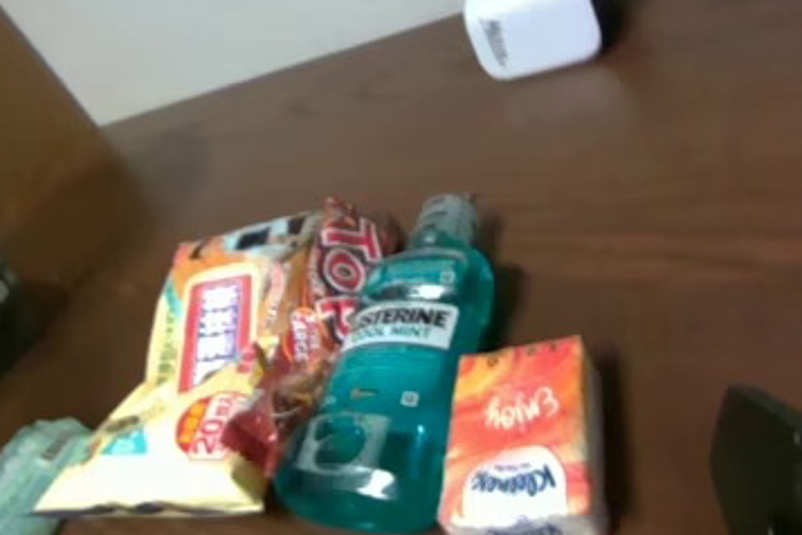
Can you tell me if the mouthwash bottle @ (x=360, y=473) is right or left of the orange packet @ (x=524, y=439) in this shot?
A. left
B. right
A
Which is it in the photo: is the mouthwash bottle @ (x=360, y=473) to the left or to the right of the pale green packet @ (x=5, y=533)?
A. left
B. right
B
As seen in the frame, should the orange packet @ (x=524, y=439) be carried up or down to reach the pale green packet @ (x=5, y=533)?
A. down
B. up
A
